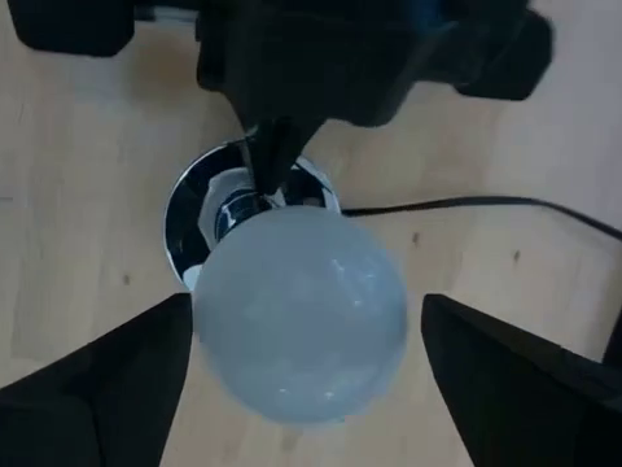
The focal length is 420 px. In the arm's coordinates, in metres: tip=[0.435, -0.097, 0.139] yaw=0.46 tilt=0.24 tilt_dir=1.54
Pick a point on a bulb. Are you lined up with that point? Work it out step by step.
Bulb: at (301, 291)
Where the gripper would land: (305, 307)
Gap right in the picture ≈ -0.003 m
Gap up in the picture ≈ 0.006 m
Picture right, in the arm's axes = (cos(yaw), sin(yaw)) = (cos(0.46), sin(0.46)) = (0.896, 0.444)
Picture up, in the arm's axes = (-sin(yaw), cos(yaw)) = (-0.444, 0.896)
Move = gap right · picture right + gap up · picture up = -0.003 · (0.896, 0.444) + 0.006 · (-0.444, 0.896) = (-0.005, 0.004) m
Target = tip + move = (0.435, -0.097) + (-0.005, 0.004) = (0.430, -0.093) m
Distance to move = √((-0.005)² + 0.004²) = 0.006 m
Lined up (within 0.02 m)? 0.006 < 0.02, so yes
